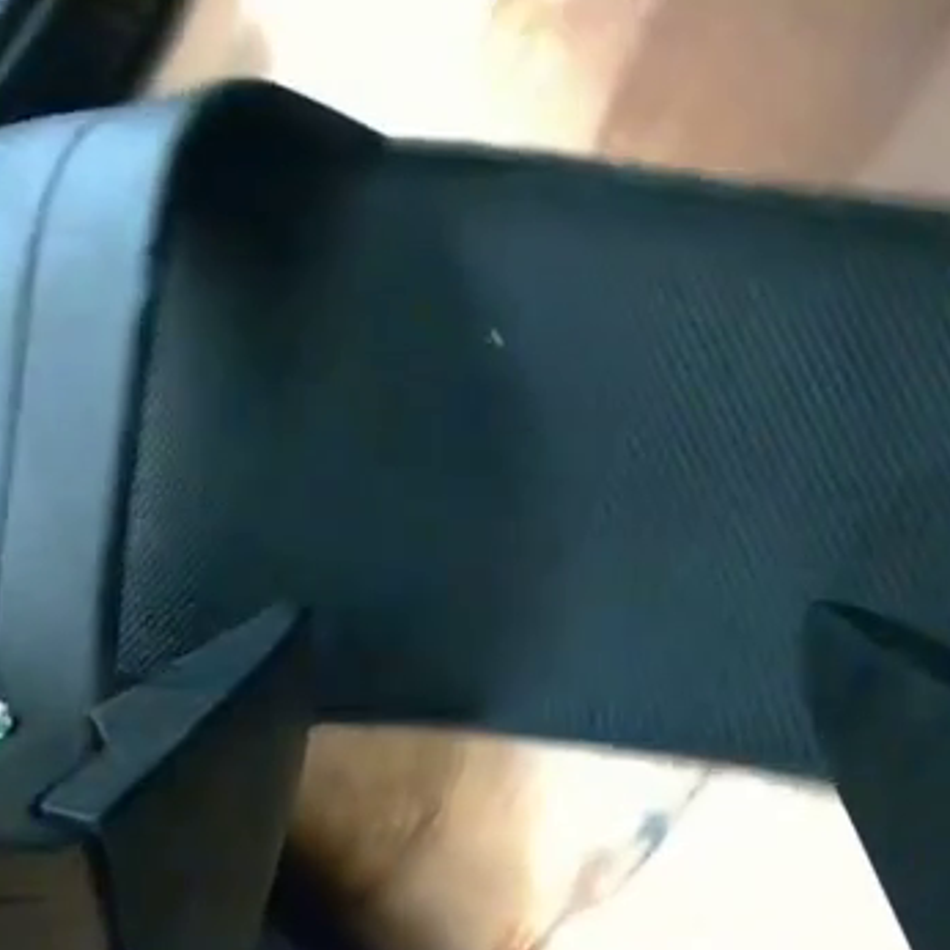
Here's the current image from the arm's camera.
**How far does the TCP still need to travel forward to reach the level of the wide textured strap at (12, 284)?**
About 2.2 cm.

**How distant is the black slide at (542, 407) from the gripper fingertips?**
About 3.4 cm.

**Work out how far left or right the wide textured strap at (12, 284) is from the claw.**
Left 7.4 cm.

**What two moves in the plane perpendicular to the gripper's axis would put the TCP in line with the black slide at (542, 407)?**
Left 0.4 cm, then up 2.5 cm.

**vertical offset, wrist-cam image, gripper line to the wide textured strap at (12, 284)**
Up 4.2 cm.

